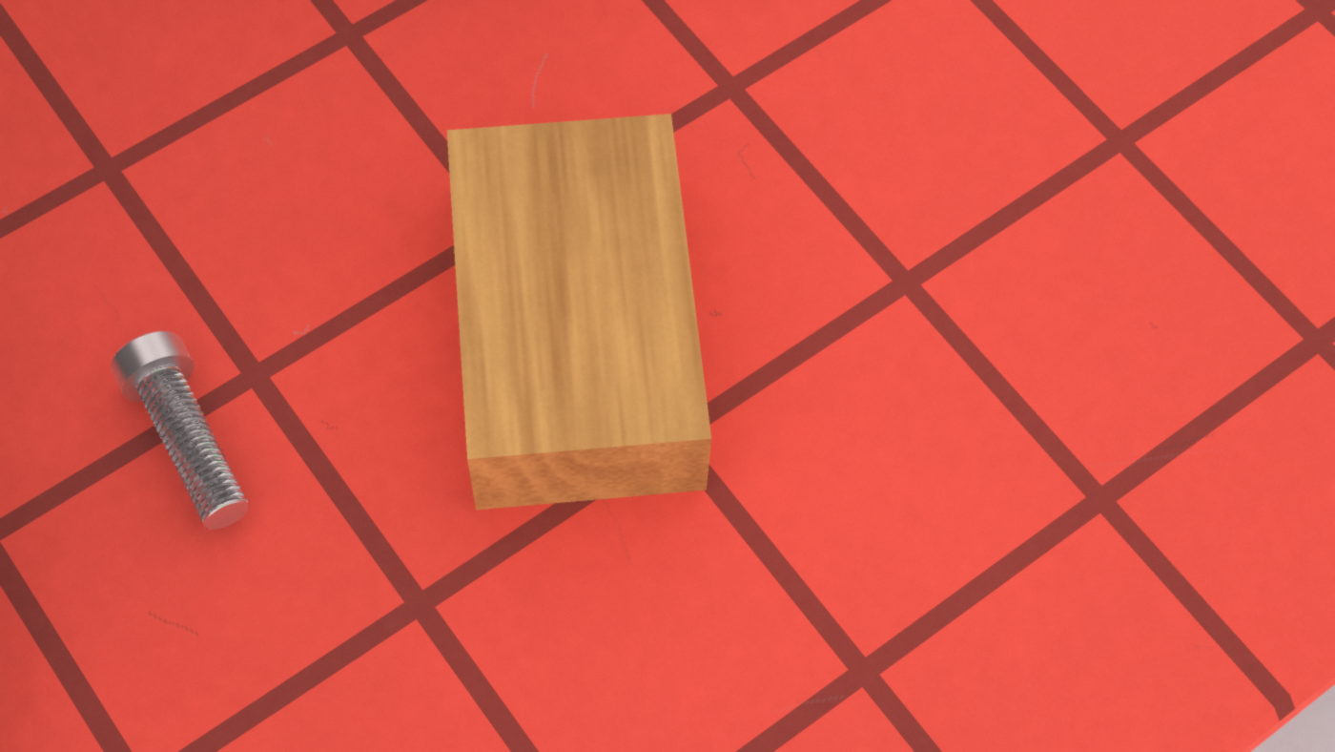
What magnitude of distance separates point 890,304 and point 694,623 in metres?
0.067

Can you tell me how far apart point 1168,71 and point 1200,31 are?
0.011 metres

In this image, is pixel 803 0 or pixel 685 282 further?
pixel 803 0

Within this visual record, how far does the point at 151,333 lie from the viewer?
1.042 feet

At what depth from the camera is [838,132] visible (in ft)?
1.157

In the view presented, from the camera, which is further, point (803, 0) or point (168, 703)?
point (803, 0)

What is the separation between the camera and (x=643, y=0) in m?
0.365

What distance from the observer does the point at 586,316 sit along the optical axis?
31.2cm

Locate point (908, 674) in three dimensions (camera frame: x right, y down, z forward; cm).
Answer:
(3.8, 4.7, 30.7)

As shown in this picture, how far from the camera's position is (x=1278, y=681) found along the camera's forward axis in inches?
12.12

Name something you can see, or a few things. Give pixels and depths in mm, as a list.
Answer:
- bolt [180,423]: 313 mm

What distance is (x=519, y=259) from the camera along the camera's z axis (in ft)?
1.037

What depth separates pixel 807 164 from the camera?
0.349m

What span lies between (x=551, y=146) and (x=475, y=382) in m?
0.045

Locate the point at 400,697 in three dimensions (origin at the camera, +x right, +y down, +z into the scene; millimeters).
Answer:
(-42, 50, 303)

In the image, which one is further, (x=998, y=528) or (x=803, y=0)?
(x=803, y=0)

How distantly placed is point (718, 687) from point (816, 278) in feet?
0.249

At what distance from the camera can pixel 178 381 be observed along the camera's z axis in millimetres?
318
